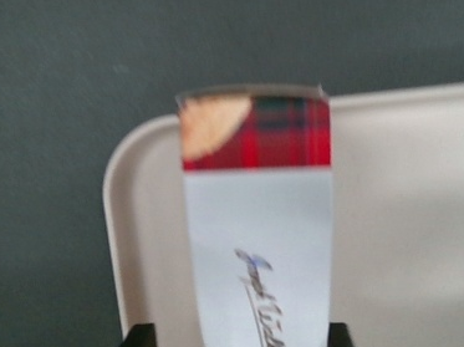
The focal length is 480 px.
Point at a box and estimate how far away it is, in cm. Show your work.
Position in the image: (256, 240)
Edge pixels: (194, 285), (330, 276)
Apparent size = √((330 − 194)² + (285 − 276)²) = 136 px
Real size ≈ 3.6 cm
Distance from the camera = focal length × real size / apparent size = 480 × 3.6 / 136 = 12.7 cm
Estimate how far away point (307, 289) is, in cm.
12.9
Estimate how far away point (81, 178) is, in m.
0.206
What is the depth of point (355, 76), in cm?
20.3
